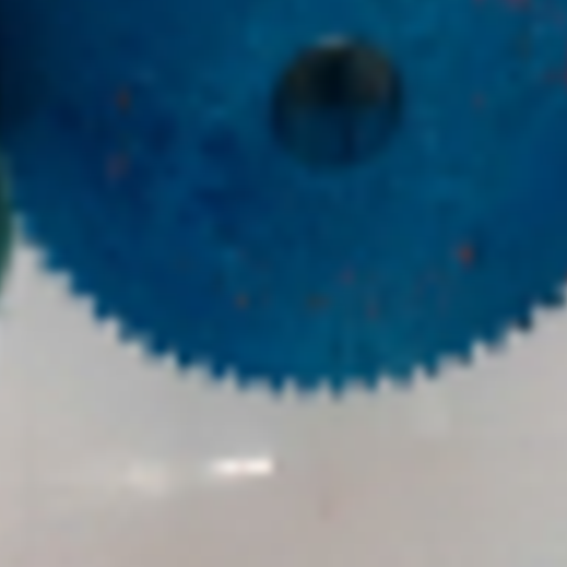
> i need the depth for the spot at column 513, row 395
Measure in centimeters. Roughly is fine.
34 cm
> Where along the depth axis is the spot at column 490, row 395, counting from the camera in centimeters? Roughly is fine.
34 cm
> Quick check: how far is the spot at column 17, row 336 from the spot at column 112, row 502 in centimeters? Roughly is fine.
8 cm
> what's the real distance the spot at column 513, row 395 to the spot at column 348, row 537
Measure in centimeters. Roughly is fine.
9 cm
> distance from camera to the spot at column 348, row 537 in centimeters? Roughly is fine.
35 cm
